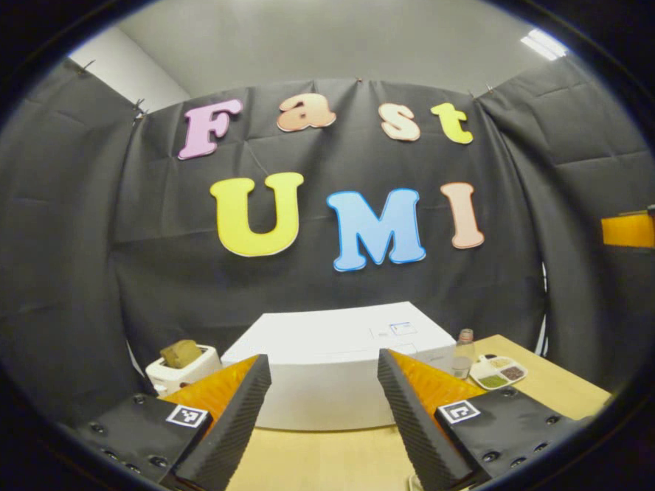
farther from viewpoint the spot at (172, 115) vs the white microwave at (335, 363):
the spot at (172, 115)
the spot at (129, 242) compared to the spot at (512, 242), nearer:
the spot at (129, 242)
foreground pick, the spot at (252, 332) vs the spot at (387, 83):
the spot at (252, 332)
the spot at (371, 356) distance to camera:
36.6 centimetres
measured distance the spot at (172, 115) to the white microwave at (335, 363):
140.1 centimetres
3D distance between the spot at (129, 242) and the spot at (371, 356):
96.7 centimetres
